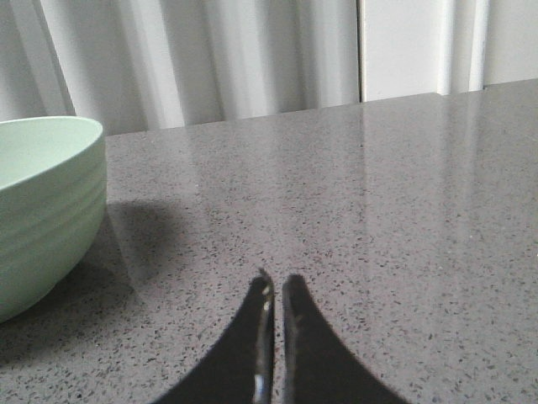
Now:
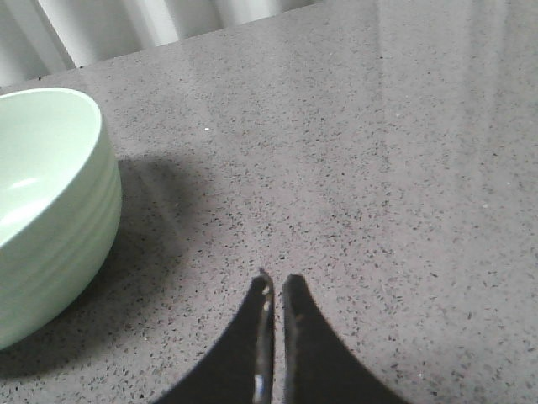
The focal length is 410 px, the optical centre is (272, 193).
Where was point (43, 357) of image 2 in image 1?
out of view
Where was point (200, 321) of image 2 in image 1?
[157, 332]
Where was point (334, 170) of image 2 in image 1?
[311, 219]
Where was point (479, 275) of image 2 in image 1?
[441, 304]
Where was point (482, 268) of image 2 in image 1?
[445, 299]
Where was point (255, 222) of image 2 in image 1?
[229, 255]
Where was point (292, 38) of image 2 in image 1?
[285, 129]
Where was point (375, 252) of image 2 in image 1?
[342, 282]
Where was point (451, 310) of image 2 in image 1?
[412, 332]
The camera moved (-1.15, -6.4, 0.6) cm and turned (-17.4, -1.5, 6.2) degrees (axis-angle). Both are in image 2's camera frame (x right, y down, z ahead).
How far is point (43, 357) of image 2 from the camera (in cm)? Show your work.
In image 1: out of view, so can't triangulate
Estimated depth: about 24.8 cm
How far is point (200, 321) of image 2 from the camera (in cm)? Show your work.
In image 1: (157, 332)
Lens distortion: small
Without the rotation = (157, 332) rotated by (17.4, 1.5, -6.2) degrees = (183, 212)
Disparity in y = 212 - 321 = -109 px
Pixels from centre = 212 - 193 = 19 px
Depth = (focal length * move down - pixels from centre * move ahead) / disparity = (410 * (-6.4) - 19 * 0.6) / (-109) = (-2624 - 11.4) / (-109) = -2635.4 / (-109) = 24.2 cm
